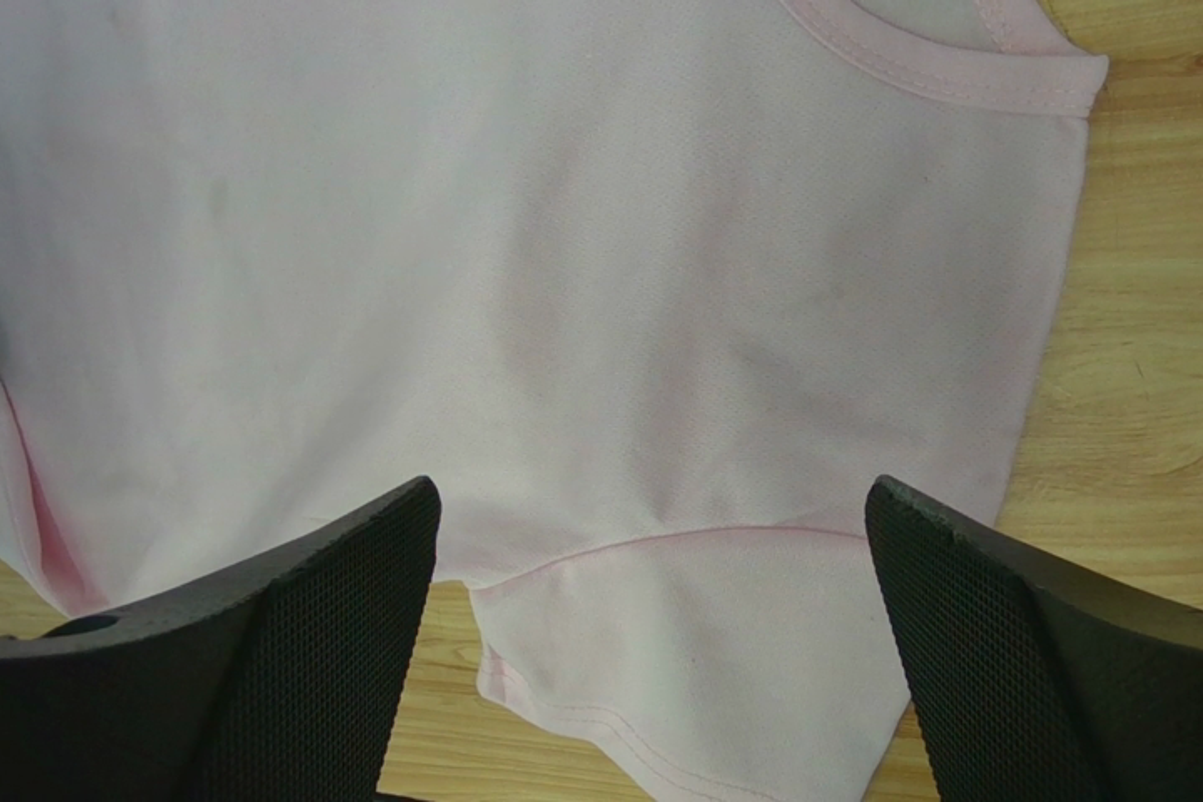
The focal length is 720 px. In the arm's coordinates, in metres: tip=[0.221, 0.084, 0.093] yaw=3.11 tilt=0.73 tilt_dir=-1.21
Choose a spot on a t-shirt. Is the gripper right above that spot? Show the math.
T-shirt: at (607, 259)
Spot straight below the gripper: (749, 395)
Error right in the image ≈ -0.048 m
Error up in the image ≈ 0.042 m
Image right, in the arm's axes = (cos(yaw), sin(yaw)) = (cos(3.11), sin(3.11)) = (-1.000, 0.032)
Image up, in the arm's axes = (-sin(yaw), cos(yaw)) = (-0.032, -1.000)
Move = error right × image right + error up × image up = -0.048 × (-1.000, 0.032) + 0.042 × (-0.032, -1.000) = (0.047, -0.044) m
New position = tip + move = (0.221, 0.084) + (0.047, -0.044) = (0.268, 0.040) m
Distance to move = √(0.047² + (-0.044)²) = 0.064 m
Lined up (within 0.02 m)? 0.064 ≥ 0.02, so no
